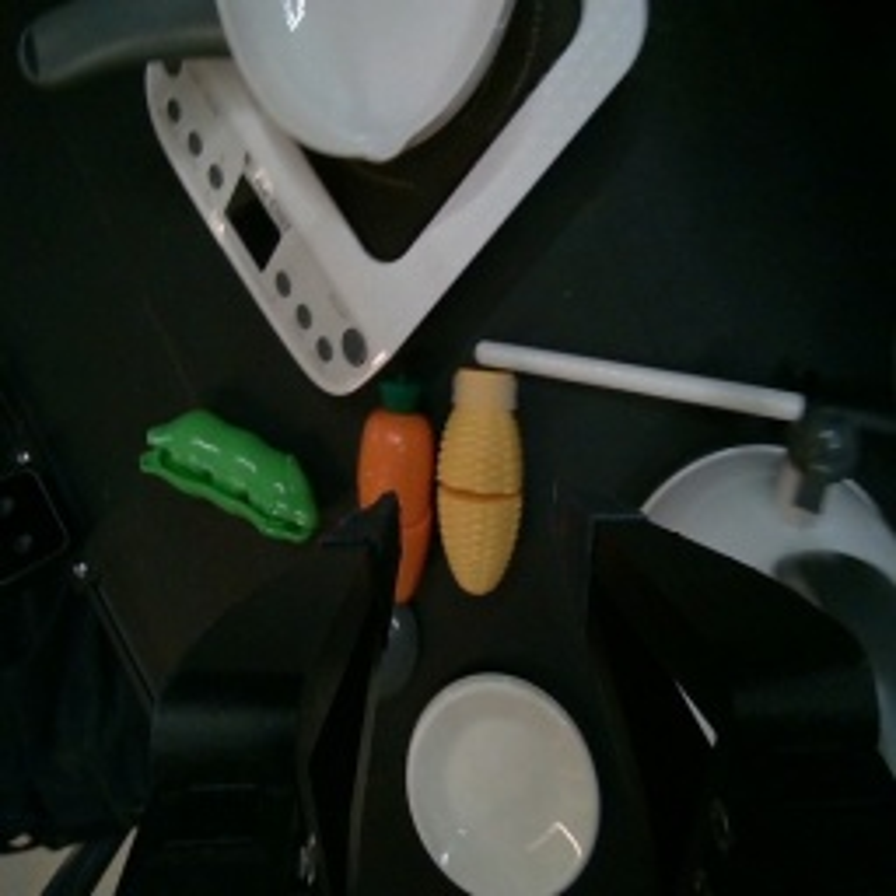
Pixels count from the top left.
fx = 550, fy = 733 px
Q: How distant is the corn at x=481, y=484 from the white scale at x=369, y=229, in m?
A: 0.108 m
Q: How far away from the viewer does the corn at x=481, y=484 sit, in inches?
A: 9.9 in
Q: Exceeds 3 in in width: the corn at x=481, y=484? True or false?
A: false
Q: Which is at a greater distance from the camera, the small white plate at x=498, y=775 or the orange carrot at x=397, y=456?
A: the small white plate
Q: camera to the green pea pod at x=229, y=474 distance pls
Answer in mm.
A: 291 mm
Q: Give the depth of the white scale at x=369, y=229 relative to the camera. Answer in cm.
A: 26.7 cm
